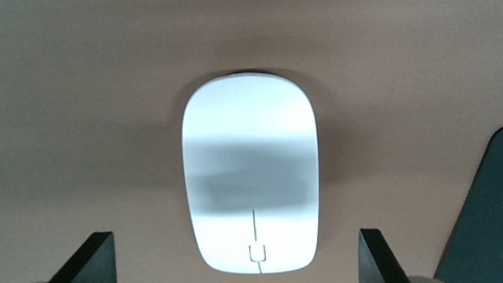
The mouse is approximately 6 cm in width.
